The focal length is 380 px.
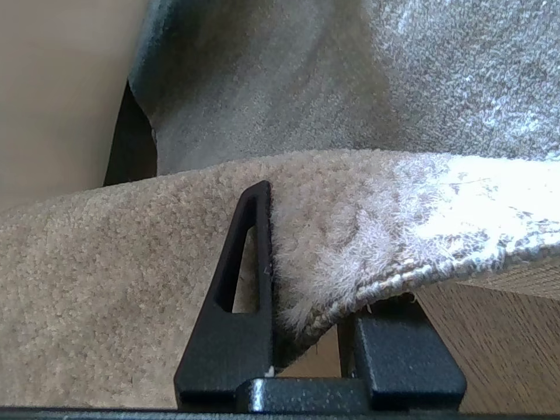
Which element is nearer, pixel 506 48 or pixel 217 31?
pixel 506 48

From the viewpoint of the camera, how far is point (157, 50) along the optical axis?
1.970 ft

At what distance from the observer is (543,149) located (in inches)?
9.21

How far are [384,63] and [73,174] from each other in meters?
0.316

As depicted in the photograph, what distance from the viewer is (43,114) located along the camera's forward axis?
307mm

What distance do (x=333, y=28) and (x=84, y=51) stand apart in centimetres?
20.9

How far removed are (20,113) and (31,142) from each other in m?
0.033

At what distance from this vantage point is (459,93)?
265mm

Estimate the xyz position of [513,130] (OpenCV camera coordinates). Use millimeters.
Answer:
(151, -51, 244)

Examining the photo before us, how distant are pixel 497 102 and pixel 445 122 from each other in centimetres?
3.7

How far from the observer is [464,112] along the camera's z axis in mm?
266

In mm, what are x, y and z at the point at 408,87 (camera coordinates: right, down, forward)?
(99, -95, 293)

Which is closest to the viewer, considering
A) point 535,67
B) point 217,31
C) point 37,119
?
point 535,67

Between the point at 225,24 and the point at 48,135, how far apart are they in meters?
0.246

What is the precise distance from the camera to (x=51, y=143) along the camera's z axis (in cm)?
33.4

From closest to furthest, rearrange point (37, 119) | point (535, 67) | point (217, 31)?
point (535, 67) < point (37, 119) < point (217, 31)

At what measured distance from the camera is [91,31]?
0.278 meters

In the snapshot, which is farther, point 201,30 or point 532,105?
point 201,30

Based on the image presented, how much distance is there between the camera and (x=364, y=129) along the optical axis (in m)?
0.336

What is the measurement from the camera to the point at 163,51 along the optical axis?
587mm

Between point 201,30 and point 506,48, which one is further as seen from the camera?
point 201,30

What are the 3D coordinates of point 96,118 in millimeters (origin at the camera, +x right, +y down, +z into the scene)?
(-173, -86, 347)

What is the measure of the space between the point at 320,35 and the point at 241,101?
0.149 metres
